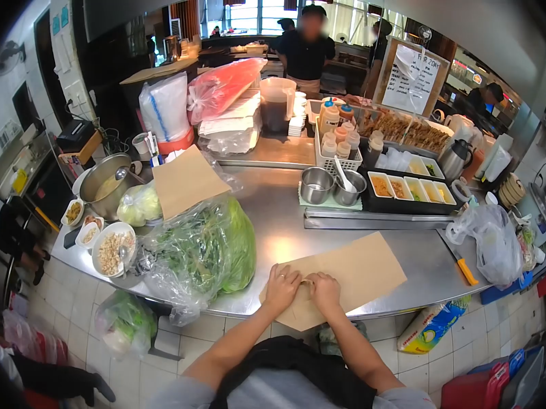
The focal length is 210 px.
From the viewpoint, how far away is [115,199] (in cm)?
66.4

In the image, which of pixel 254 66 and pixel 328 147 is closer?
pixel 328 147

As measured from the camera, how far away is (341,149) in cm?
72.9

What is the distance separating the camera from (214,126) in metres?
0.746

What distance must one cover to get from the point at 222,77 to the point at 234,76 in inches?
2.22

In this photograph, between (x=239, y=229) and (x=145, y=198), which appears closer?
(x=239, y=229)

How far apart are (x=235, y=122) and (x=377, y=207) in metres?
0.639

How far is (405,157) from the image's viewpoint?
2.404 ft

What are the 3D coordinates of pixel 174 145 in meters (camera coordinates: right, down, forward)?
(-0.453, -0.266, 0.855)

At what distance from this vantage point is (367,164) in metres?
0.759

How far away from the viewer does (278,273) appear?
52.5 cm

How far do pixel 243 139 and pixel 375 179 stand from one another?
1.839 feet

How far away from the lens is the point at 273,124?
97.7 cm

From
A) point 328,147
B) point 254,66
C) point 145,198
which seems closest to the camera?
point 145,198

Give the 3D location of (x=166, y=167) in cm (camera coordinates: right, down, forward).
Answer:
(-41.7, -14.4, 73.2)

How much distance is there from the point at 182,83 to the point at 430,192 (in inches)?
46.55

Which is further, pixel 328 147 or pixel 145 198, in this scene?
pixel 328 147

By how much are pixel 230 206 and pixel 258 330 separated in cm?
36.7

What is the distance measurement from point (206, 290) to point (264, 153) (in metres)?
0.664

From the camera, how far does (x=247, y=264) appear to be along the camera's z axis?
1.758ft

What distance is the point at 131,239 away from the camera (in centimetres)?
62.6

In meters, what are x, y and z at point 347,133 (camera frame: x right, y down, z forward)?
(0.290, -0.279, 0.755)

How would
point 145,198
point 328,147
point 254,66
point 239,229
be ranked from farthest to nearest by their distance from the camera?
point 254,66
point 328,147
point 145,198
point 239,229
